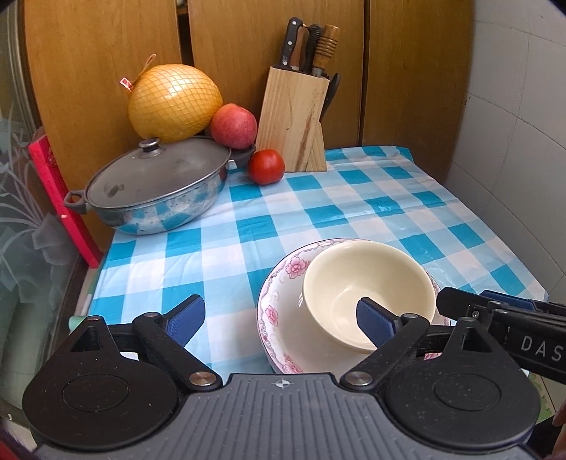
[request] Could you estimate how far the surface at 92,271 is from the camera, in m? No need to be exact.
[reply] 0.73 metres
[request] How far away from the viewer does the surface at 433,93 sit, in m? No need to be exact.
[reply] 0.55 metres
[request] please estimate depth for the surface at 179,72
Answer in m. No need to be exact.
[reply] 0.33 metres
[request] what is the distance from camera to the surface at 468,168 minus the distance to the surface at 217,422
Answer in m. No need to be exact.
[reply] 0.61 metres
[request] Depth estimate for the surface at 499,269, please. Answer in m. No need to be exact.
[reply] 0.31 metres
